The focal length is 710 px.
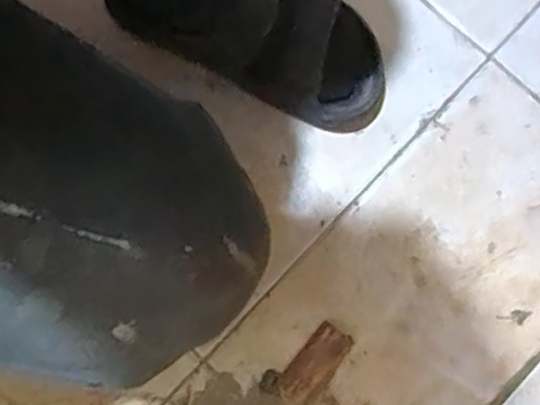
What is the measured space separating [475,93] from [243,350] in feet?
1.092

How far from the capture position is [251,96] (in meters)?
0.686

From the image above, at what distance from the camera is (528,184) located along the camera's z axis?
66.6 centimetres

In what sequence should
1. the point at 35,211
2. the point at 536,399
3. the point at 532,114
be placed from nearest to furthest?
the point at 35,211 < the point at 536,399 < the point at 532,114

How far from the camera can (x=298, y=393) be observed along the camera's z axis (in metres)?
0.631

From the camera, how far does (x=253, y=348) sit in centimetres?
66.0

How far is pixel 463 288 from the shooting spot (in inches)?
25.67

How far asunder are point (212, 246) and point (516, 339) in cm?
36.8

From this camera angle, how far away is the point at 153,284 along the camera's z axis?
38.6cm

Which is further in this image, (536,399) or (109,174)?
(536,399)

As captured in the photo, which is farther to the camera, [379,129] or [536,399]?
[379,129]

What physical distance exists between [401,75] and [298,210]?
166 mm

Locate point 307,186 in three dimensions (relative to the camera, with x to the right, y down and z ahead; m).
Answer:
(0.036, -0.016, 0.678)

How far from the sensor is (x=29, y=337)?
15.34 inches

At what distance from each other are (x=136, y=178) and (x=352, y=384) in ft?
1.153

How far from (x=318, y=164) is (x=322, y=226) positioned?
5.9cm

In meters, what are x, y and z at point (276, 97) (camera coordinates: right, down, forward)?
(0.006, -0.098, 0.660)

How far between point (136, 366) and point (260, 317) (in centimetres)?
25.5

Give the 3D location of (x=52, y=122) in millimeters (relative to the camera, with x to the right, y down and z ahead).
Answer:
(-109, -41, 371)

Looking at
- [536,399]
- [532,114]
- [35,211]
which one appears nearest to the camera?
[35,211]

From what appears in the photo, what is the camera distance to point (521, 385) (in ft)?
2.049

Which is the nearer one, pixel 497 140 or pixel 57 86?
pixel 57 86

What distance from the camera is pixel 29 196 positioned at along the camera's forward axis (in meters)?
0.364
